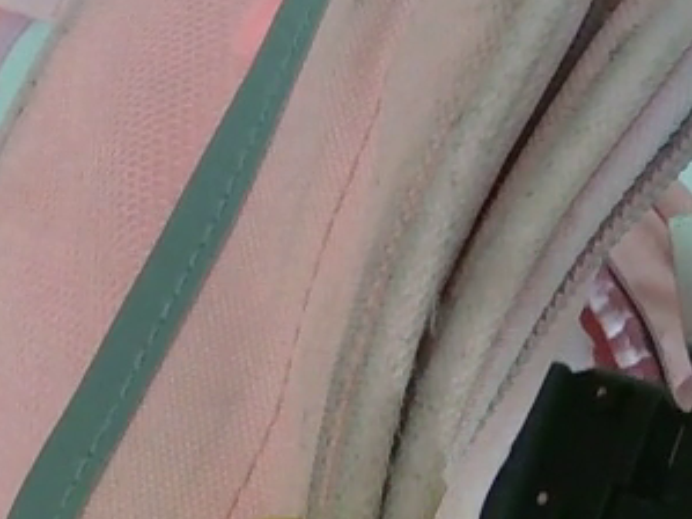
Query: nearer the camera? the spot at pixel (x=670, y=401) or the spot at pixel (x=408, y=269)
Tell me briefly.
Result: Pretty sure it's the spot at pixel (x=408, y=269).
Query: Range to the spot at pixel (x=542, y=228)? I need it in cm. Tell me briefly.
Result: That's 8.6 cm.
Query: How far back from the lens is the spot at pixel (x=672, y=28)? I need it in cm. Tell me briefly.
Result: I'd say 9.0 cm.
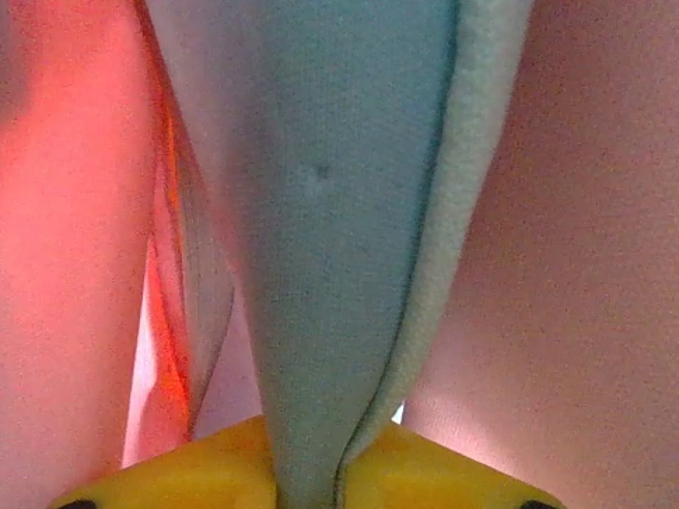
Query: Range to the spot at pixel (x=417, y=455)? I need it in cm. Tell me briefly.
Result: That's 7.8 cm.
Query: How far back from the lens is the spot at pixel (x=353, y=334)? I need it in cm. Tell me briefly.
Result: I'd say 6.4 cm.
